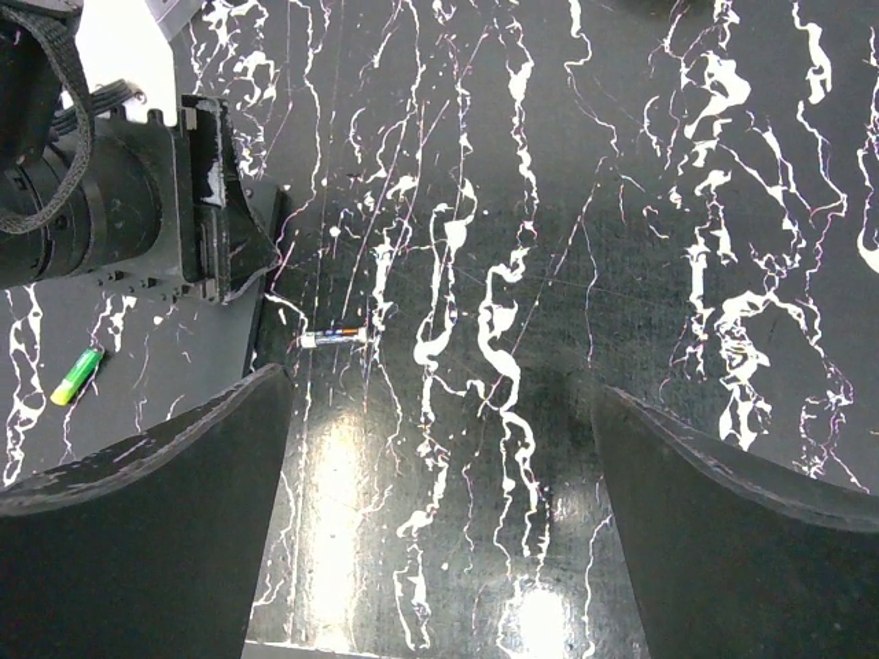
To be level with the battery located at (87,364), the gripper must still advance 136 mm.
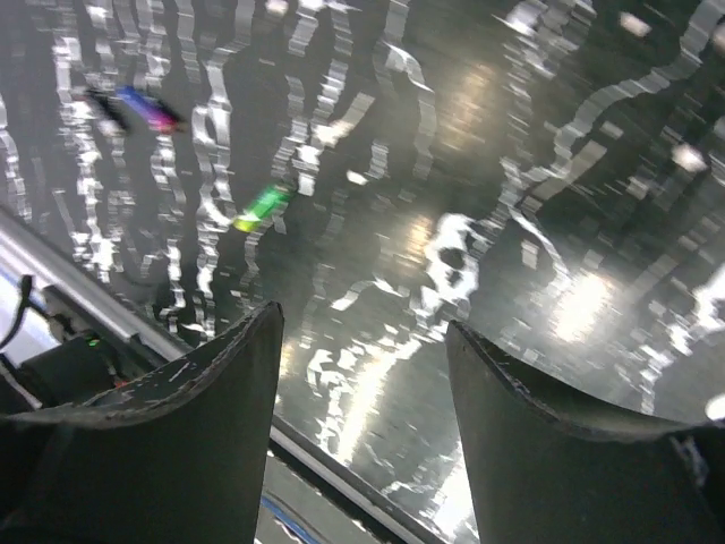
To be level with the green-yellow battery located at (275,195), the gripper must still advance 111 mm.
